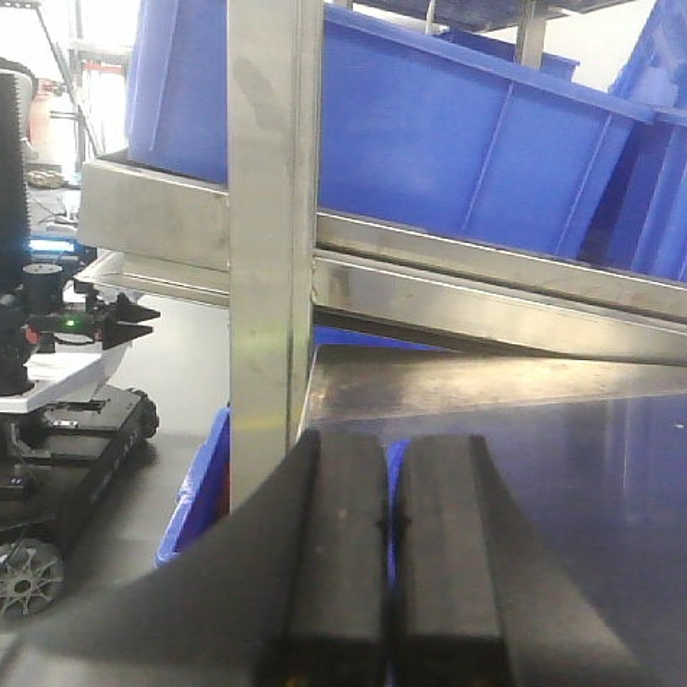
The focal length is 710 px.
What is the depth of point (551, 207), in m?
0.676
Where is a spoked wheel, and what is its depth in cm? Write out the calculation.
Location: (20, 579)
Edges: (11, 544), (30, 614)
Size in the image = √((30 - 11)² + (614 - 544)²) = 73 px
Real size ≈ 13.5 cm
Depth = focal length × real size / size in the image = 710 × 13.5 / 73 = 131.3 cm
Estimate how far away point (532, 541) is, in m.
0.085
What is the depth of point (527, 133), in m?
0.647
